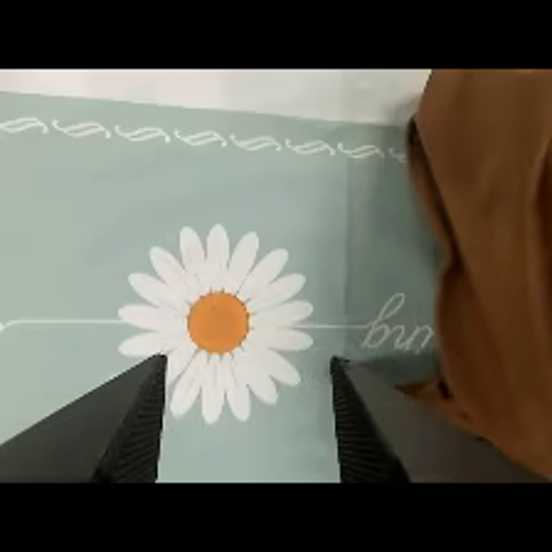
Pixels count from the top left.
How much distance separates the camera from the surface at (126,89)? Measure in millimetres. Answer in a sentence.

The camera sees the surface at (126,89) at a depth of 354 millimetres.

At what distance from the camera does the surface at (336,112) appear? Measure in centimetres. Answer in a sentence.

From where the picture was taken, the surface at (336,112) is about 38.1 centimetres away.

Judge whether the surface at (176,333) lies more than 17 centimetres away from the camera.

yes

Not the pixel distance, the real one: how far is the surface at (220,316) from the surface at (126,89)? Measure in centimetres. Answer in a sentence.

The distance from the surface at (220,316) to the surface at (126,89) is 14.7 centimetres.

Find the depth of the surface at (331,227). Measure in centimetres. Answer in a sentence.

The surface at (331,227) has a depth from the camera of 37.9 centimetres.

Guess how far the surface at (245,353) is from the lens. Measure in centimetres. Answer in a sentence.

The z-distance from the camera to the surface at (245,353) is 36.7 centimetres.

